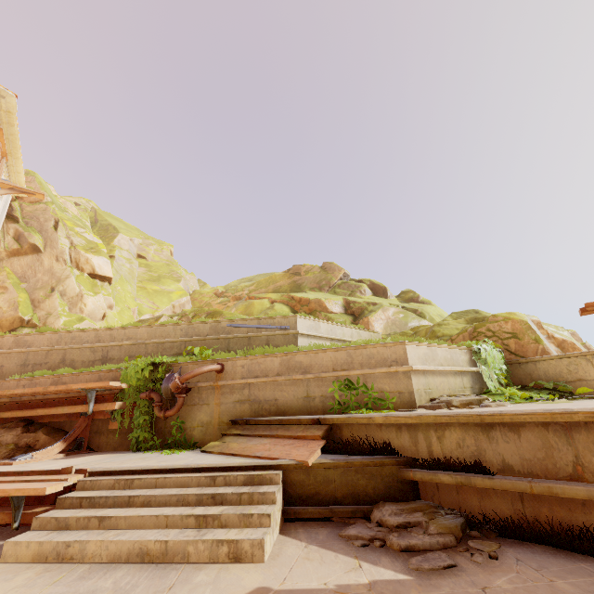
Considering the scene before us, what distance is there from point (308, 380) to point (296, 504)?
2.75 metres

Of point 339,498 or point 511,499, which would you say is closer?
point 511,499

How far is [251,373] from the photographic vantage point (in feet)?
22.7

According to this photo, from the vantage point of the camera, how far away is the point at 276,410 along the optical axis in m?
6.52

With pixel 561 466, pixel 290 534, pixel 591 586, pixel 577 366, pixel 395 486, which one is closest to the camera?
pixel 591 586

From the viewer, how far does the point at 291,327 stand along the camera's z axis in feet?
30.7

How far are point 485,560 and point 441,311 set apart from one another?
18269 mm

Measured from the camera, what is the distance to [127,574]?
2.85 meters

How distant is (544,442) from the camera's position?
10.3ft

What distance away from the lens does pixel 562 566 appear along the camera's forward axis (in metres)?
2.57

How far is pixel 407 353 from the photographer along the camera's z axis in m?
6.30

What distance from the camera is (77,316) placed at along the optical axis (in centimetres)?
1316

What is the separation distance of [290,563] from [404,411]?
137 inches

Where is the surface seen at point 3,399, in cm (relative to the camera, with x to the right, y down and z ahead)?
(-808, 282, 817)

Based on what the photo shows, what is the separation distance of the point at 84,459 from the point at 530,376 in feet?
34.6

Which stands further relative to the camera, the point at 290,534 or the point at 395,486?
the point at 395,486

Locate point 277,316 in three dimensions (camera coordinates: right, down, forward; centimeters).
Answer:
(-61, 61, 947)

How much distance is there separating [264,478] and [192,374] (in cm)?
325

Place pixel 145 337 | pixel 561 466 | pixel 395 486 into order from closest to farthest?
1. pixel 561 466
2. pixel 395 486
3. pixel 145 337

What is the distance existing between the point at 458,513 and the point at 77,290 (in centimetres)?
1612

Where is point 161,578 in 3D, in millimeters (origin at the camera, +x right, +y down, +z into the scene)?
(-1261, 2612, 2754)

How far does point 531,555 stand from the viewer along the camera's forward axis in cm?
278

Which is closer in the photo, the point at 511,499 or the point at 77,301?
the point at 511,499
